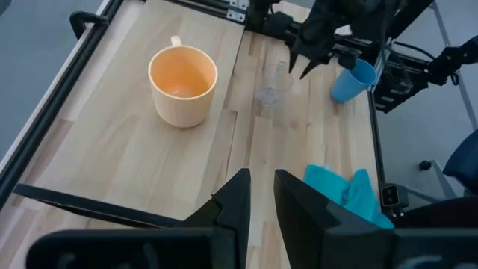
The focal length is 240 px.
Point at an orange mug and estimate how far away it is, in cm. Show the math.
Pixel: (181, 69)
Opposite edges: (170, 123), (189, 46)
Size in the image = √((189 - 170)² + (123 - 46)²) = 79 px
Real size ≈ 10.9 cm
Distance from the camera = focal length · real size / size in the image = 240 · 10.9 / 79 = 33.1 cm
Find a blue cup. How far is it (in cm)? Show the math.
Pixel: (354, 81)
Opposite edges: (343, 69), (360, 92)
Size in the image = √((360 - 343)² + (92 - 69)²) = 29 px
Real size ≈ 6.8 cm
Distance from the camera = focal length · real size / size in the image = 240 · 6.8 / 29 = 56.3 cm
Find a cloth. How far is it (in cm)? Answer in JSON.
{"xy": [351, 193], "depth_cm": 52.8}
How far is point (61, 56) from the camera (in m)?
1.44
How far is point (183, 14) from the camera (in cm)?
47.1
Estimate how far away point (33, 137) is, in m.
0.44
